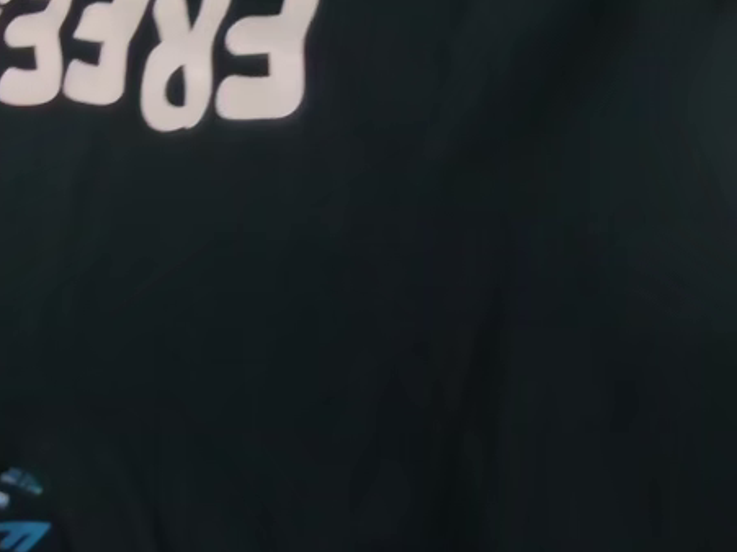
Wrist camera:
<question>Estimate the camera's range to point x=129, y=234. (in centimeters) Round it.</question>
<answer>32 centimeters</answer>
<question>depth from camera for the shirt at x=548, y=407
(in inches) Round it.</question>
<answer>9 inches</answer>
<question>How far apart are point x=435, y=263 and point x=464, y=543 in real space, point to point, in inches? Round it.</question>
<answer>3 inches</answer>
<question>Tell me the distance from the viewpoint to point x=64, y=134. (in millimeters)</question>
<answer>357 millimeters</answer>
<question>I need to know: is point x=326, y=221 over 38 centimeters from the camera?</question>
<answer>no</answer>
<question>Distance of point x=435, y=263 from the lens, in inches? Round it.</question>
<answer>10 inches</answer>
